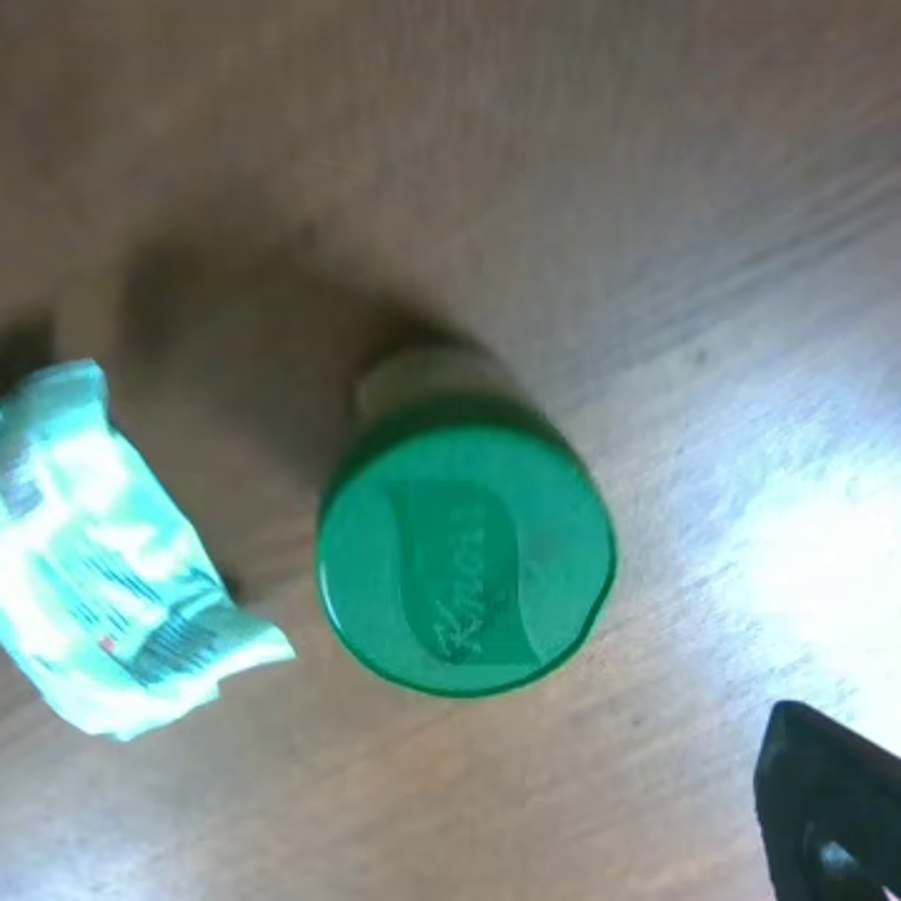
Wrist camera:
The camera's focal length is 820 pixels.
How big is the gap between the gripper tips and the light green packet at <56, 536>? Say it as you would aloud.
Six inches.
